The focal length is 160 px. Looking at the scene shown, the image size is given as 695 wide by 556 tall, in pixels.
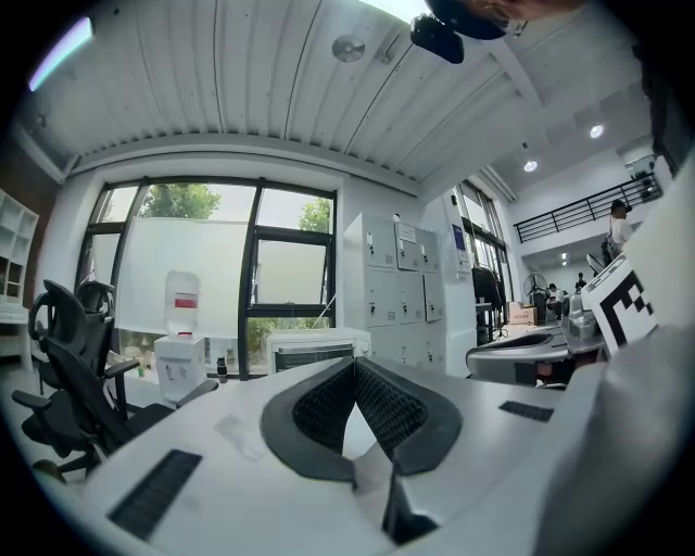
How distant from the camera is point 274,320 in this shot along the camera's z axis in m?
1.567

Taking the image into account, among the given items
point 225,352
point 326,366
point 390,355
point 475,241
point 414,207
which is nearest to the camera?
point 326,366

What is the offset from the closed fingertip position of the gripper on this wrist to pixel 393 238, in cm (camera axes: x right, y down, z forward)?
(34.8, -38.3, 123.2)

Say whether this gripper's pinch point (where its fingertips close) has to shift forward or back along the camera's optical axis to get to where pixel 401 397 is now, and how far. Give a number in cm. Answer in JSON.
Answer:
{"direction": "back", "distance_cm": 4.8}

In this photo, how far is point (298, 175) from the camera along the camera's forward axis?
167.2 centimetres

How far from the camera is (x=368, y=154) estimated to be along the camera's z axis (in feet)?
5.762

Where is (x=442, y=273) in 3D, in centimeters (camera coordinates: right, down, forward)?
(91.9, -4.3, 153.4)

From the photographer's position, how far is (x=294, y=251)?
1.783 m

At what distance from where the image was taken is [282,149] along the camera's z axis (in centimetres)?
140.2

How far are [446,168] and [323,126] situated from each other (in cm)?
160.0

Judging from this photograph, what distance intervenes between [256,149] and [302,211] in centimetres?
86.1

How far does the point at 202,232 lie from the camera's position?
1345mm

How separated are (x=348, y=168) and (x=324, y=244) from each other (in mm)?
960

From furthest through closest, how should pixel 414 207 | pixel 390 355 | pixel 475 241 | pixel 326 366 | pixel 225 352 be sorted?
pixel 475 241
pixel 414 207
pixel 225 352
pixel 390 355
pixel 326 366

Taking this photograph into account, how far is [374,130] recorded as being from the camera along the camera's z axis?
1.412 m

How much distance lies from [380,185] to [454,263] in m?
1.482

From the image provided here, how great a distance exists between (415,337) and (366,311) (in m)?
0.511

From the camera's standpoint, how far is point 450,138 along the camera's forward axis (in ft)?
4.532

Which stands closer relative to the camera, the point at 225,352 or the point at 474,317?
the point at 225,352

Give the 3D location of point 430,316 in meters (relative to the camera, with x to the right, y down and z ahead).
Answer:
(0.697, 0.346, 1.346)

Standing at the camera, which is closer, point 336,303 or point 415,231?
point 415,231

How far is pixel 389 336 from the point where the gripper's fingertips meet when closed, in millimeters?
1160

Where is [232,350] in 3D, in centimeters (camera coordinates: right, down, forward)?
(-117.9, 72.7, 135.0)

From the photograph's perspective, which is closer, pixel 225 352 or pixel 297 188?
pixel 225 352

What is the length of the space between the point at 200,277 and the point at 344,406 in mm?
1910

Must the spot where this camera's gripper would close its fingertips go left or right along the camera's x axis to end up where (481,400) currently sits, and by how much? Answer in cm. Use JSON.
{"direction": "right", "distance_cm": 4.1}

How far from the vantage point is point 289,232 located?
5.564 feet
